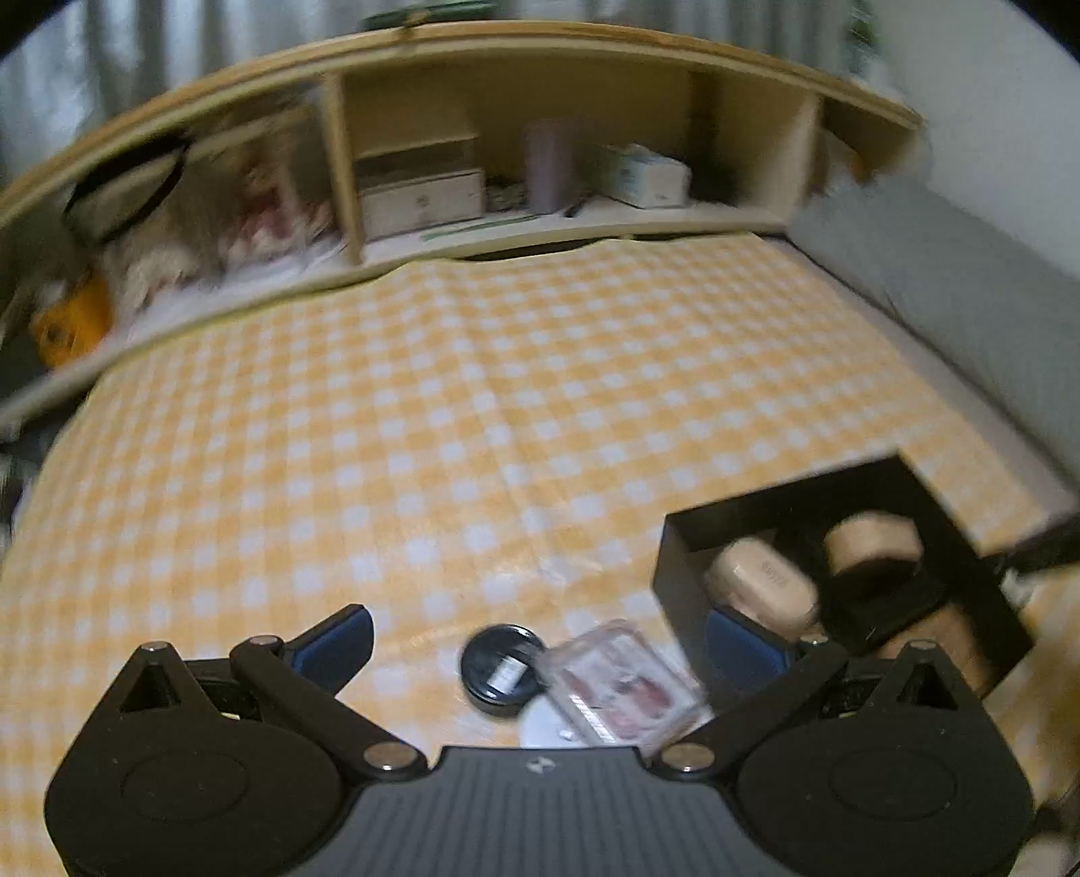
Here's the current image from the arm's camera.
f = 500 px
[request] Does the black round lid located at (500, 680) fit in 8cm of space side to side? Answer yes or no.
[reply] yes
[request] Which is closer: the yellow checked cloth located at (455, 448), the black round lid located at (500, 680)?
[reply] The black round lid is the nearer one.
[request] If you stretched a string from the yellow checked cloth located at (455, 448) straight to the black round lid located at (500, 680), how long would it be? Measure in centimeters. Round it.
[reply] Roughly 18cm.
